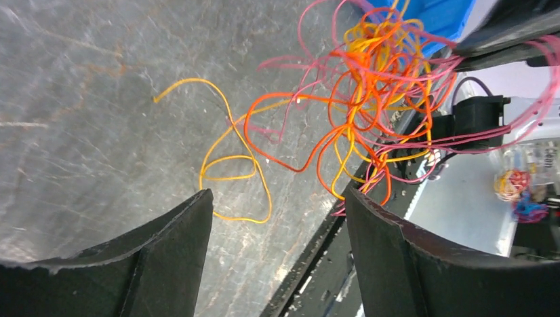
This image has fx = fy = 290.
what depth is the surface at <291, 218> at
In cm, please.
~38.1 centimetres

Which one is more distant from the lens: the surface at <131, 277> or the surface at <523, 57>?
the surface at <523, 57>

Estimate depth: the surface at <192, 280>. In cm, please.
~11.5 centimetres

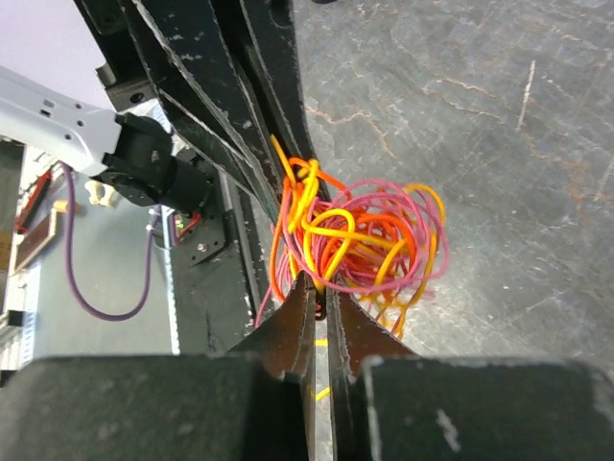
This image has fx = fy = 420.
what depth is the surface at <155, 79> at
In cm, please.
~15.5 centimetres

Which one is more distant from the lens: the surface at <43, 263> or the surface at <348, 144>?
the surface at <43, 263>

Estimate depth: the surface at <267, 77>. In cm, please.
~13.2 centimetres

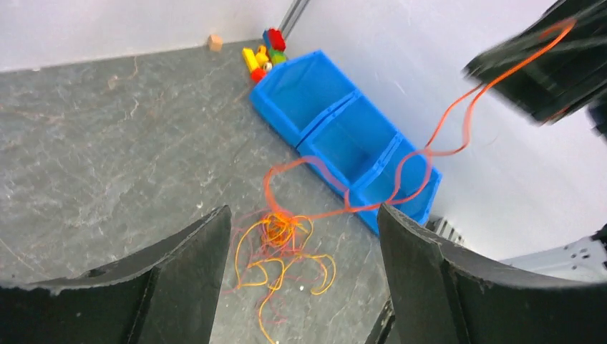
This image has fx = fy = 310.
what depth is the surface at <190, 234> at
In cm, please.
~10.3 centimetres

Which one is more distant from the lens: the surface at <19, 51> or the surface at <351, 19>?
the surface at <351, 19>

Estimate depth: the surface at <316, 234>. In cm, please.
~62.0 centimetres

